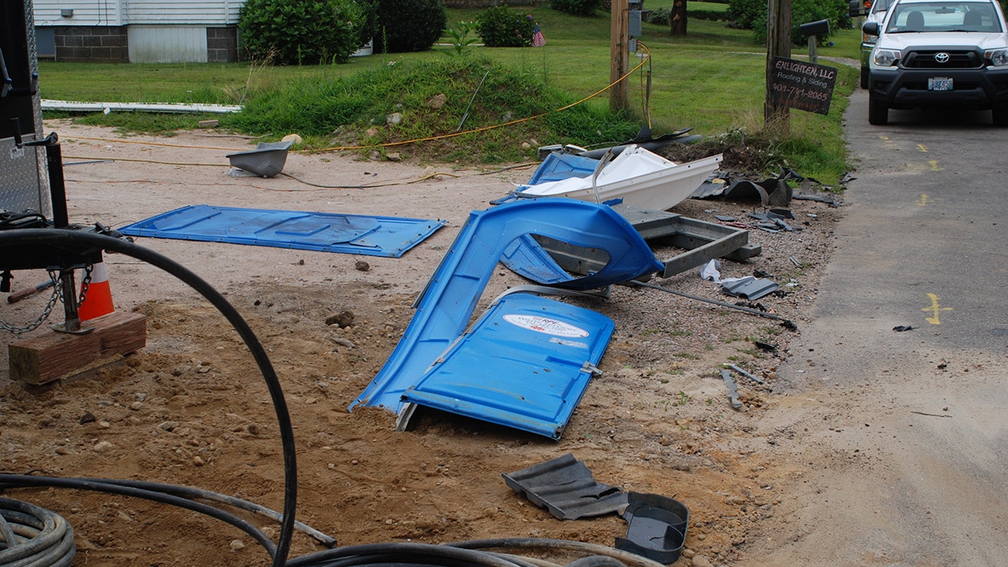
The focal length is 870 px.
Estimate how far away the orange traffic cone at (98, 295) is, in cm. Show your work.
Edge pixels: (94, 264), (103, 315)
Actual size ≈ 28.9 cm
Size in pixels = √((103 − 94)² + (315 − 264)²) = 52 px
Depth = focal length × actual size ÷ size in pixels = 870 × 28.9 ÷ 52 = 483.5 cm
